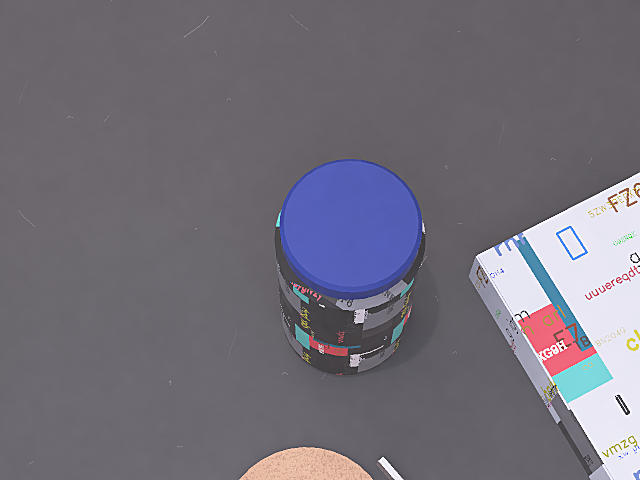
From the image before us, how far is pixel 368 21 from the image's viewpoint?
0.776 meters

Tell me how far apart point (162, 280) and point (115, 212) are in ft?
0.168

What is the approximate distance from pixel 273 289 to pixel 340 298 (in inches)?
5.82

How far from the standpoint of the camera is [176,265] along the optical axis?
72.0 cm

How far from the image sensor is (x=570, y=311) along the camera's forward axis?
0.674 metres

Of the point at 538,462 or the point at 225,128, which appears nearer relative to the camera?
the point at 538,462

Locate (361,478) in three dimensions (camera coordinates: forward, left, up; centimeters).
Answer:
(67.3, -2.2, -12.8)

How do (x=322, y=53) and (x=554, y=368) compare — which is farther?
(x=322, y=53)

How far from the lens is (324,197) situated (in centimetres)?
57.6

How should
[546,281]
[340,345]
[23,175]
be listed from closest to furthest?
[340,345] → [546,281] → [23,175]

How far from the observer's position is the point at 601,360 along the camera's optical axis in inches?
26.16

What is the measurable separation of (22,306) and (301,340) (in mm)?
168

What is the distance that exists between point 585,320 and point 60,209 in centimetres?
30.6

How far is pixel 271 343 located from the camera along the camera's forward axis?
0.704 metres

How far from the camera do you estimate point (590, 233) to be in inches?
27.15

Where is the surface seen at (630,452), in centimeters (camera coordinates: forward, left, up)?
(64.7, -16.1, -11.0)

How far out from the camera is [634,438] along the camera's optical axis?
65.0 cm
